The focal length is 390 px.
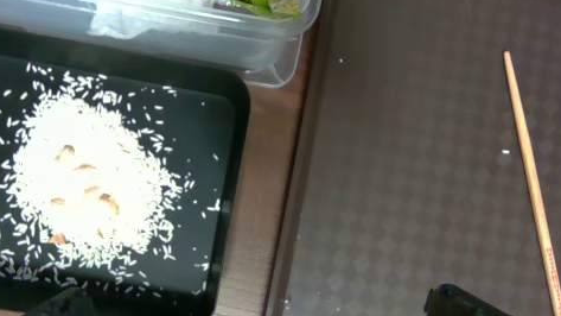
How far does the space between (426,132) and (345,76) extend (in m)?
0.082

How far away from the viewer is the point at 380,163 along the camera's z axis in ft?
1.055

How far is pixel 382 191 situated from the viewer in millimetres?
319

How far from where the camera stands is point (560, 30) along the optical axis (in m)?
0.354

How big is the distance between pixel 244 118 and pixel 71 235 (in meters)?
0.161

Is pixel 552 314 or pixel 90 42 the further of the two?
pixel 552 314

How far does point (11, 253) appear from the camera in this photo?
27.7 centimetres

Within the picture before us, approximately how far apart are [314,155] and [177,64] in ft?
0.420

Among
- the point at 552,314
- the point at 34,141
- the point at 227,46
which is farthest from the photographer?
the point at 552,314

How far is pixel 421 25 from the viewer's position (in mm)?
339

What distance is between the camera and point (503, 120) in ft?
1.110

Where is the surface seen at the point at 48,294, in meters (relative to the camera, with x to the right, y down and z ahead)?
(-0.176, 0.102, 0.276)

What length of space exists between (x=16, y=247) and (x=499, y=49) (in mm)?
429

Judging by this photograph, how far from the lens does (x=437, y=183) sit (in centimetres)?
32.5

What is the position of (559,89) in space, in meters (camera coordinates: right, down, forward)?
(0.241, -0.059, 0.348)

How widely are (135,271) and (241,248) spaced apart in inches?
3.26

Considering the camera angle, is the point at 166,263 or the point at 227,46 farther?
the point at 166,263

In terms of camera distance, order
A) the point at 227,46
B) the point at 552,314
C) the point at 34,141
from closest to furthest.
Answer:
the point at 227,46 < the point at 34,141 < the point at 552,314

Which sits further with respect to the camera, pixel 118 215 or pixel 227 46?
pixel 118 215

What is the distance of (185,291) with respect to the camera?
0.952 feet

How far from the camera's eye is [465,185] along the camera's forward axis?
328mm

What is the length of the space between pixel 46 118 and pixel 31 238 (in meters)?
0.094

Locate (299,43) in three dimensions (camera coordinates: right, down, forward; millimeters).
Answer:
(15, -93, 319)
